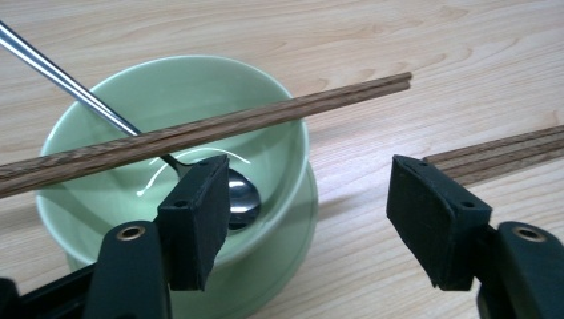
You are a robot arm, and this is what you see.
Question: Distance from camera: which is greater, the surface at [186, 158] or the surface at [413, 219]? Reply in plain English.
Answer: The surface at [186, 158], it's more distant.

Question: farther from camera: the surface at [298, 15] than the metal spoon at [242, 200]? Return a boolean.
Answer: true

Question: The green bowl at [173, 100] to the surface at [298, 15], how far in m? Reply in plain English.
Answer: Approximately 0.205 meters.

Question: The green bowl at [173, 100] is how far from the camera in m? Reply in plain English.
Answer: It's roughly 0.177 meters from the lens.

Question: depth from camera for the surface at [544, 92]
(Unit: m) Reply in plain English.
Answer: 0.270 meters from the camera.

